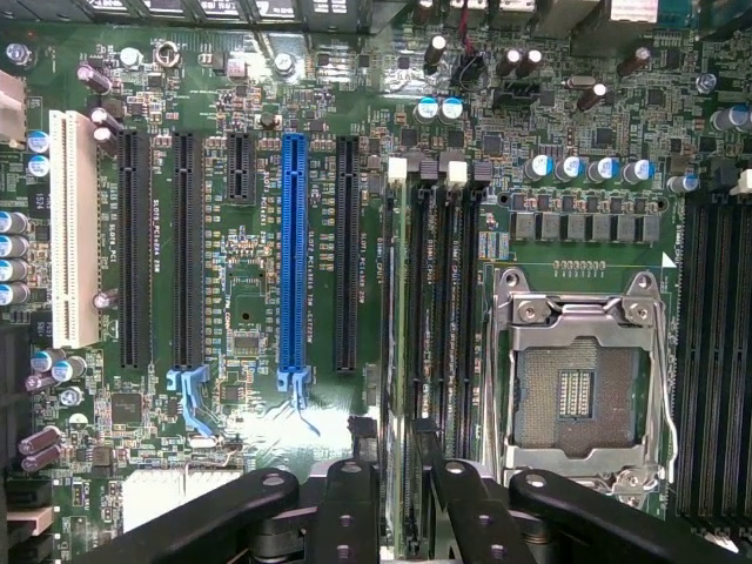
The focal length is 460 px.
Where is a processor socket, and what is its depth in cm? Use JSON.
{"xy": [585, 388], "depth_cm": 19.2}
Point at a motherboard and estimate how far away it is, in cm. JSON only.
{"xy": [286, 246], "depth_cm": 17.9}
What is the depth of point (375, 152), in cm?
18.4
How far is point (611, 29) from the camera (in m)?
0.17
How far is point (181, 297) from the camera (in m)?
0.18
